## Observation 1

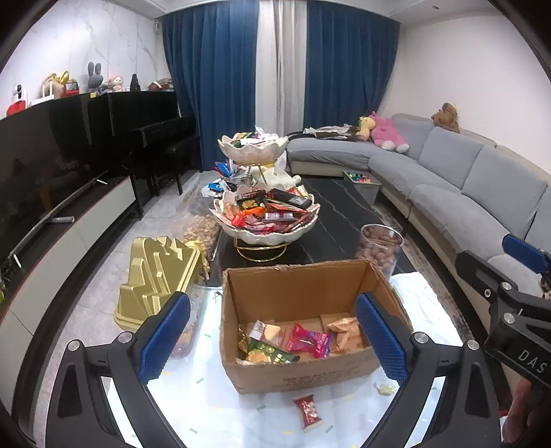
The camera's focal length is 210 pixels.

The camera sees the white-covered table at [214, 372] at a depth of 29.7 centimetres.
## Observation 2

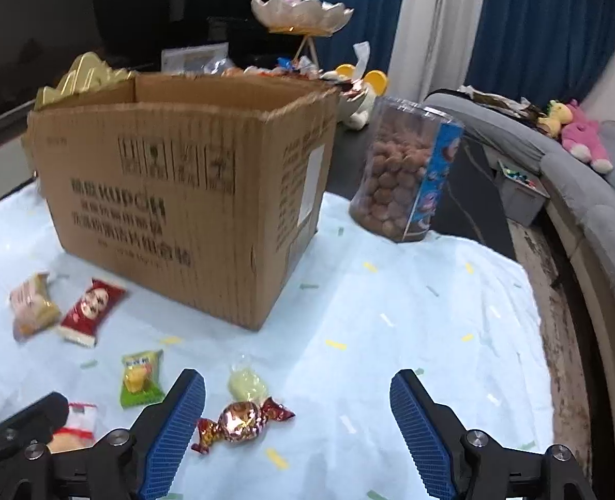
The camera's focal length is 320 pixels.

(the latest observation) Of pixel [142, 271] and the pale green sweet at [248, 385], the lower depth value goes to the pale green sweet at [248, 385].
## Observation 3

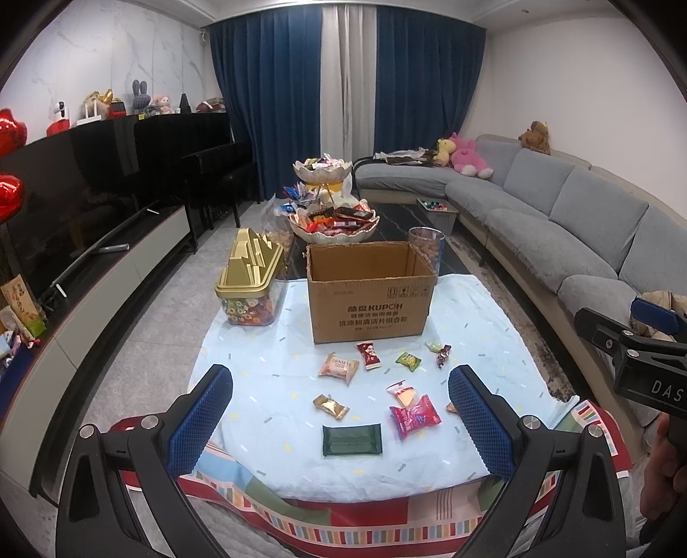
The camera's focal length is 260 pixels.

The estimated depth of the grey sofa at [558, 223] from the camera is 126.5 centimetres.
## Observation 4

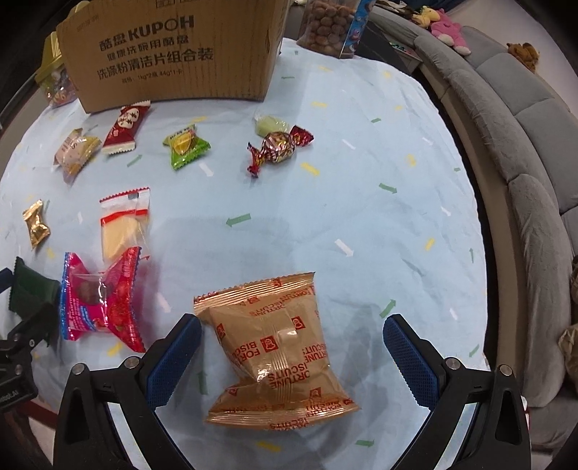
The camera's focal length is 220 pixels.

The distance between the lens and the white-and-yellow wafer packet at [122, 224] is 11.3 centimetres.
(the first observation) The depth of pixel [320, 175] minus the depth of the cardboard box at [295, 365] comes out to 170.3 centimetres.
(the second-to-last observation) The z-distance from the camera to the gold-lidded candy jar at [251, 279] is 52.0 centimetres.
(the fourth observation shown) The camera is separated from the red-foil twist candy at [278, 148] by 14.3 centimetres.
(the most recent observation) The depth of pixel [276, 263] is 13.1 centimetres.
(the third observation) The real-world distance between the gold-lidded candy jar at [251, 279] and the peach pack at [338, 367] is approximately 25.0 centimetres.
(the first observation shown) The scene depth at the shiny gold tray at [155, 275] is 29.3 centimetres.
